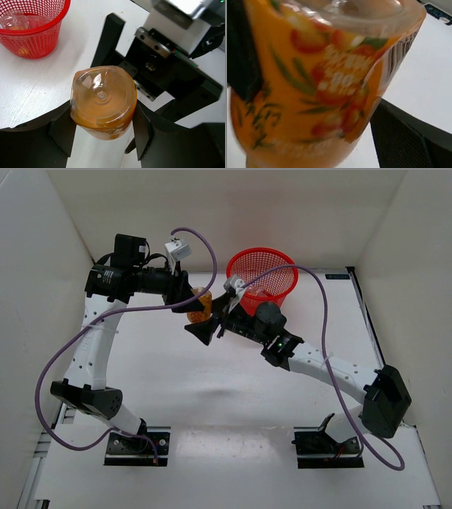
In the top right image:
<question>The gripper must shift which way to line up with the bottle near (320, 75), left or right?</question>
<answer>right</answer>
